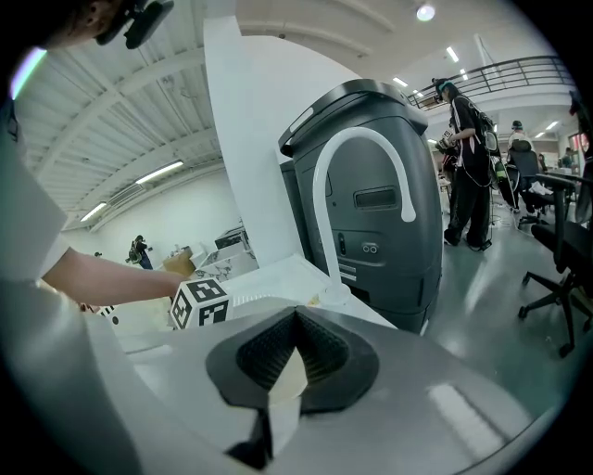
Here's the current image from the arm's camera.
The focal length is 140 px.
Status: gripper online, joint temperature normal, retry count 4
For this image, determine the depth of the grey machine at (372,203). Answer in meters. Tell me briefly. About 0.371 m from the camera.
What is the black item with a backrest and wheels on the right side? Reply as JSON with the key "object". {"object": "office chair"}
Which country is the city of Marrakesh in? Morocco
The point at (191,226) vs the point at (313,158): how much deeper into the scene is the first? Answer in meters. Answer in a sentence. The point at (191,226) is farther by 2.853 m.
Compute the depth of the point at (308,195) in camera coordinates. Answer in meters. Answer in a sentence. The depth is 0.599 m.
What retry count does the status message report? 4 retries
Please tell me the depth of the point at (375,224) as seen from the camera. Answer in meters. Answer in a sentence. The camera is 0.385 m from the point at (375,224).
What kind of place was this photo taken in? It looks like a large, bright indoor workspace with white walls and a high ceiling.
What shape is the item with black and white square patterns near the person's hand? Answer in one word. Cube
